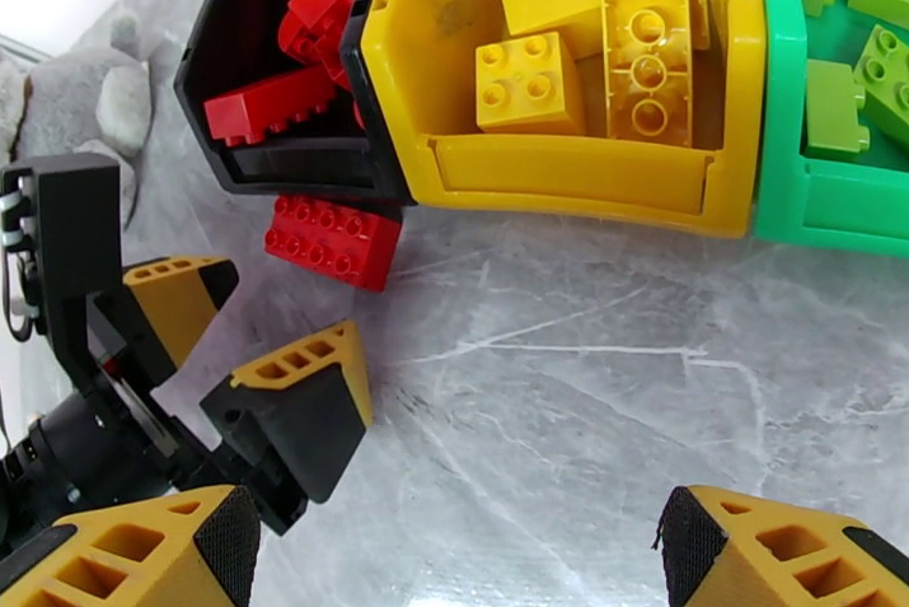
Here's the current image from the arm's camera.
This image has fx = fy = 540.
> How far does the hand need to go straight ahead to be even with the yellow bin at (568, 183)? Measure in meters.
Roughly 0.101 m.
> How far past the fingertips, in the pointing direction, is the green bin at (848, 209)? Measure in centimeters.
Roughly 5.6 cm.
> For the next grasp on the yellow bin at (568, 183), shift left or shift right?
Right.
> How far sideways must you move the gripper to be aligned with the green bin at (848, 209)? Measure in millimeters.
Right: 111 mm.
